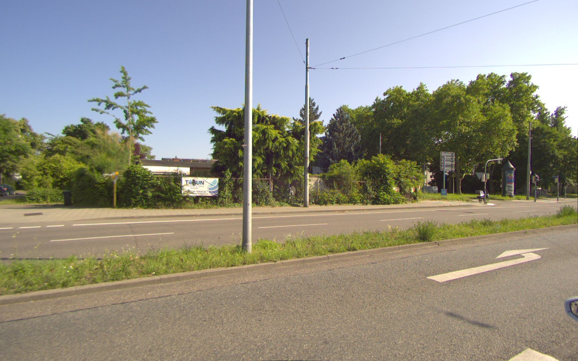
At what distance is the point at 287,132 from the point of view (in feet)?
67.0

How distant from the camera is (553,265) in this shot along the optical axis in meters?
5.83

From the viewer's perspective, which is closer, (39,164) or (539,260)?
(539,260)

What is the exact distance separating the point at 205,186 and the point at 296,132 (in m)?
7.37

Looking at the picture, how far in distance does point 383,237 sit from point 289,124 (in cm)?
1338

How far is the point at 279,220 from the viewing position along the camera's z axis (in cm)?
1254

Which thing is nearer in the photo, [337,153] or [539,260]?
[539,260]

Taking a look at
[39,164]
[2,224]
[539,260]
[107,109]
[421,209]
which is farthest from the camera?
[107,109]

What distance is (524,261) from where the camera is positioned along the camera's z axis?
19.6 feet

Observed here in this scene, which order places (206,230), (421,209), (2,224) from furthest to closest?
(421,209), (2,224), (206,230)

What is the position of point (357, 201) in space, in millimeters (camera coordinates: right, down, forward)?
(5168, 1401, 23074)

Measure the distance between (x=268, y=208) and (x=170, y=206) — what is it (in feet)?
17.9

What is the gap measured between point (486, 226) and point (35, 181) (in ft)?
97.8

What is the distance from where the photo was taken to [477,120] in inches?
1895

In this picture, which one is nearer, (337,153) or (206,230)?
(206,230)

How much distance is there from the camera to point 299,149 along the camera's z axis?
20527 millimetres

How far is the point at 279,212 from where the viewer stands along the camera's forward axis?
1719cm

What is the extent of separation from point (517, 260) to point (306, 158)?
1448 centimetres

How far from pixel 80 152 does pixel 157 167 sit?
42.0 ft

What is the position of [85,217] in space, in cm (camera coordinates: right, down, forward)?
(-875, 142, 1262)

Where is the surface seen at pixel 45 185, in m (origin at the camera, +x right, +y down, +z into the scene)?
(-19.62, 0.23, 23.61)

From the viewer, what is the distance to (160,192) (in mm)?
16721

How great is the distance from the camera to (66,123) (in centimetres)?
4188
